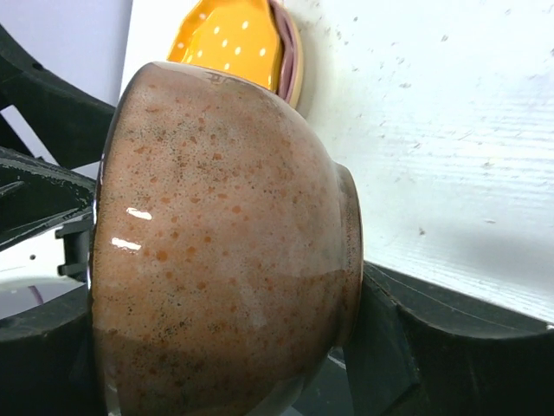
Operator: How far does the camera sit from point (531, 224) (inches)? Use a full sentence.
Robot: Point (531, 224) sits 10.2in from the camera.
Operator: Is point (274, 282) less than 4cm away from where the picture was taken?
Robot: nope
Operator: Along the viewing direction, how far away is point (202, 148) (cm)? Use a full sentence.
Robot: Relative to the camera, point (202, 148) sits at a depth of 8.6cm.
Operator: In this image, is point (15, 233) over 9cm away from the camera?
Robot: yep
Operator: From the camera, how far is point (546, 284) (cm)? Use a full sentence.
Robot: The depth of point (546, 284) is 25.2cm.
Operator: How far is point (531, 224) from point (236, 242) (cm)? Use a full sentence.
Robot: The actual distance between point (531, 224) and point (236, 242) is close to 25.1cm.
